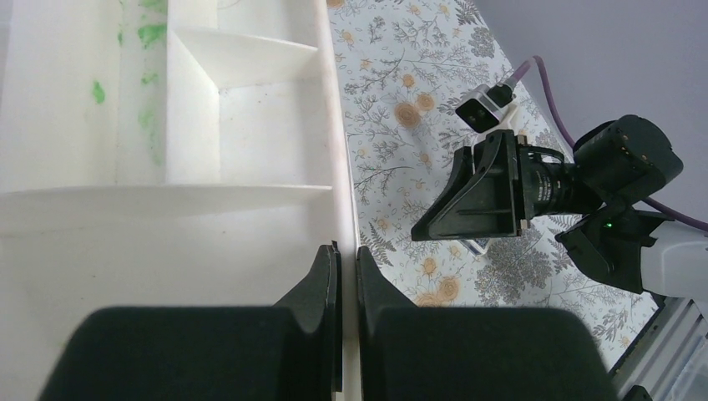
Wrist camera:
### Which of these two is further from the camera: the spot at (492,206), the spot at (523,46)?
The spot at (523,46), by depth.

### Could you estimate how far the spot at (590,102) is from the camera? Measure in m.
The camera is 0.597 m from the spot at (590,102).

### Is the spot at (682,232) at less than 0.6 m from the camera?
Yes.

